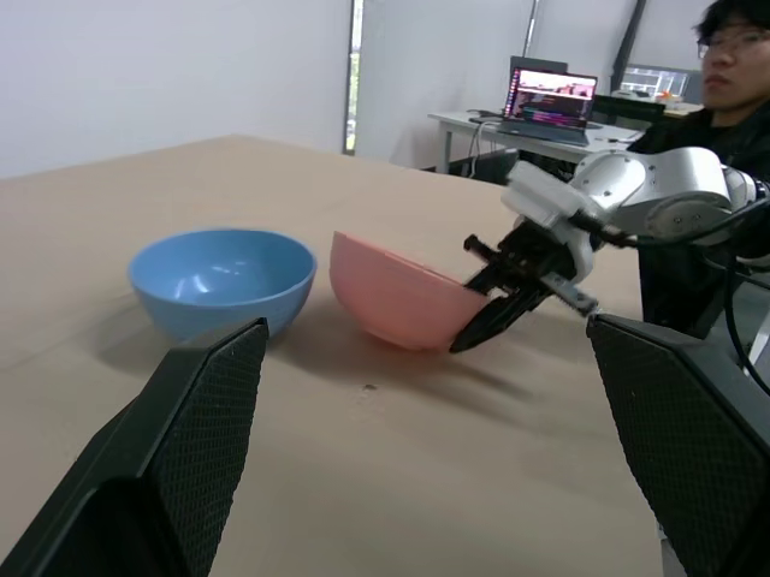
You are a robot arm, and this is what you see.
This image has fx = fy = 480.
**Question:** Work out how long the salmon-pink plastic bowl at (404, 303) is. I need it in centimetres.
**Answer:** roughly 9.9 cm

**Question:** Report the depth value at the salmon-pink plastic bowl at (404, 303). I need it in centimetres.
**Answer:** roughly 31.1 cm

